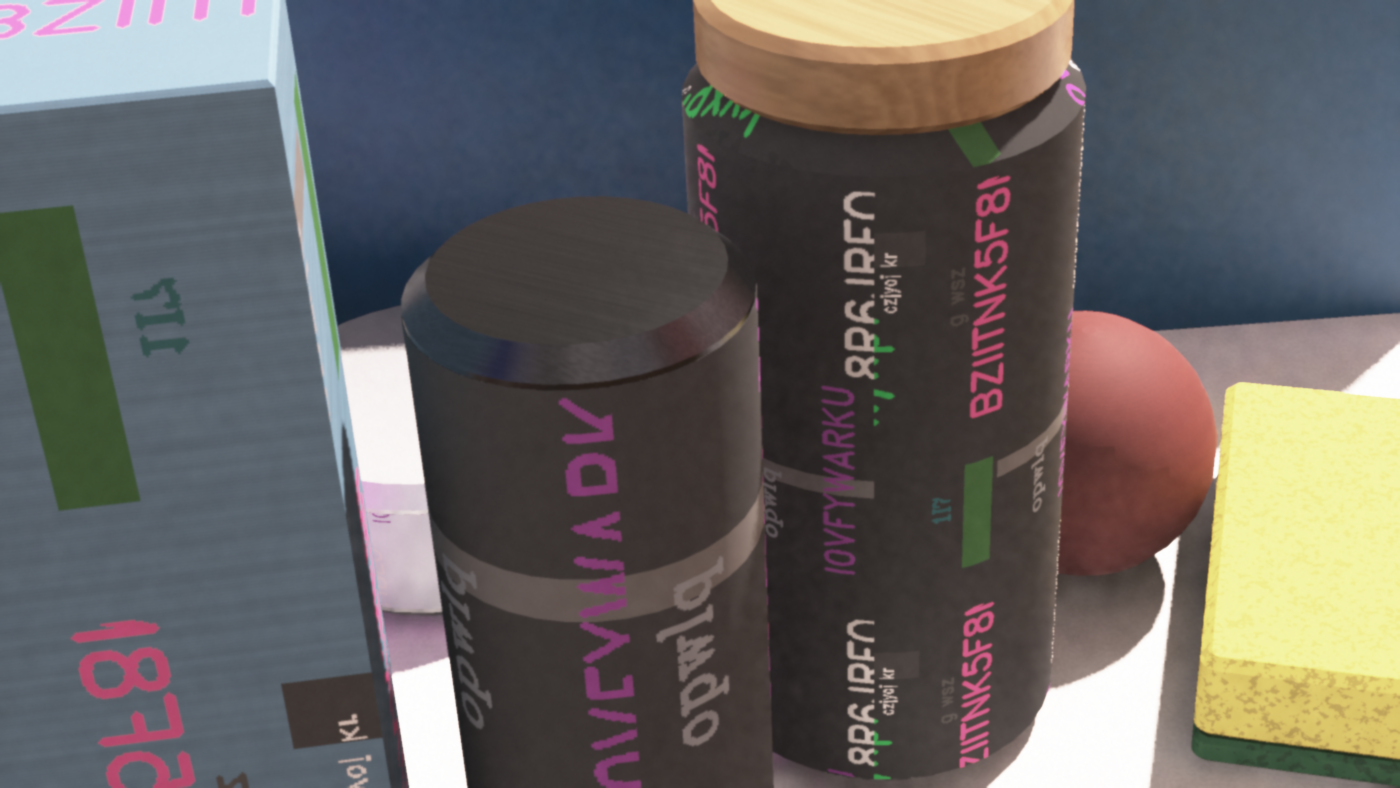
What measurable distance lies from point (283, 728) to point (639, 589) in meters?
0.059

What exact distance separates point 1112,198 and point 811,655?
18.5 centimetres

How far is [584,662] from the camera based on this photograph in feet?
1.051

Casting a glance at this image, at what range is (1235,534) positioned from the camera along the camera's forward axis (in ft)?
1.413

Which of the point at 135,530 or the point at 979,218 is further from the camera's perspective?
the point at 979,218

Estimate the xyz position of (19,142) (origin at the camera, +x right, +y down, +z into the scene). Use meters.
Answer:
(-0.086, -0.032, 0.267)

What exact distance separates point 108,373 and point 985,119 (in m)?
0.142

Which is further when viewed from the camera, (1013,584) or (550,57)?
(550,57)

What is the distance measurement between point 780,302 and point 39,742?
5.35 inches

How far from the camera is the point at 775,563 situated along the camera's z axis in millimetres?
384

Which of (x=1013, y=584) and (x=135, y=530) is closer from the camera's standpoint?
(x=135, y=530)

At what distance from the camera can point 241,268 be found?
0.280 meters

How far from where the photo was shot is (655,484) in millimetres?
305

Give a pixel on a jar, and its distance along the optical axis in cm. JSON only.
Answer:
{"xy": [901, 354], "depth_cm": 35.2}

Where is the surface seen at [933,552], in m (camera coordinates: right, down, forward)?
(0.041, 0.028, 0.375)

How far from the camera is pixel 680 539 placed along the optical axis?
0.313 m

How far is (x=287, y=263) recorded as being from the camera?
0.281 metres

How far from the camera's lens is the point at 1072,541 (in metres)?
0.436
